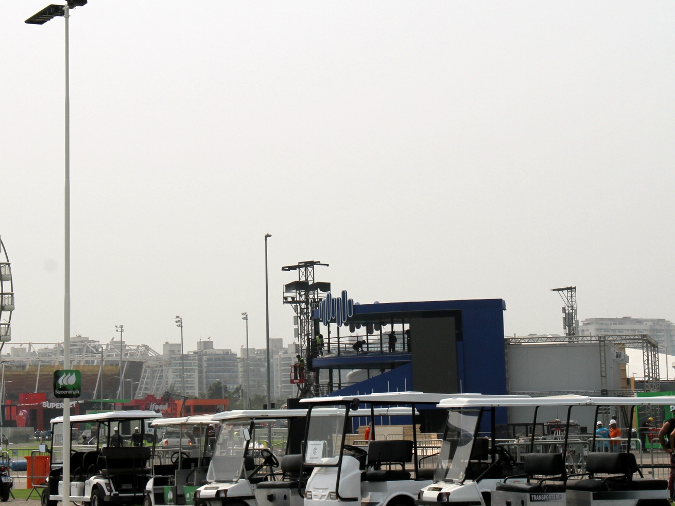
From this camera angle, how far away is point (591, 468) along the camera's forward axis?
14.1 m

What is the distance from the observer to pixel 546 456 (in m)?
14.0

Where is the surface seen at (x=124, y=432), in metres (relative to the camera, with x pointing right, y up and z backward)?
(-4.47, -3.77, -22.10)

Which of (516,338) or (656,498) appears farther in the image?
(516,338)

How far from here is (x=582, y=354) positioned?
5138 cm

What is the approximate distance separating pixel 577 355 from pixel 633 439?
3468cm

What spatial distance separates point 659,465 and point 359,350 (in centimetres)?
3751

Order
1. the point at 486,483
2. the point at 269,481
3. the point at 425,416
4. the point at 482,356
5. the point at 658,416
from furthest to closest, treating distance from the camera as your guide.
the point at 482,356 → the point at 658,416 → the point at 425,416 → the point at 269,481 → the point at 486,483

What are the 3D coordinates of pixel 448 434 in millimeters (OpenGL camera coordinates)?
(1501, -2459, -14407)

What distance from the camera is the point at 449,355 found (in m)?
49.3

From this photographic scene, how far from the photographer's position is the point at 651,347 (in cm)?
6120

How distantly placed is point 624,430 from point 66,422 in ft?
39.1

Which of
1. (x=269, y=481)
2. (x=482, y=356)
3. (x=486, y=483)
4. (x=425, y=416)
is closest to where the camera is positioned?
(x=486, y=483)

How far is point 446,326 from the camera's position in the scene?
1943 inches

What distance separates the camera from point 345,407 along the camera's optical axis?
1552 centimetres

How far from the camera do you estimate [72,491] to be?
2164 centimetres

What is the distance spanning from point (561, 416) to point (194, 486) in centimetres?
1543

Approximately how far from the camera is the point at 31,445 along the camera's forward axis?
72.7 metres

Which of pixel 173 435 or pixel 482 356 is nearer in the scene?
pixel 173 435

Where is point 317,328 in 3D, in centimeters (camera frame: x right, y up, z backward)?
(-109, -408, -5736)

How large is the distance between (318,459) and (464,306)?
34.6 meters

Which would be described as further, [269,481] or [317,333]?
[317,333]

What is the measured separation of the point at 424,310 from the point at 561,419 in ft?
68.8
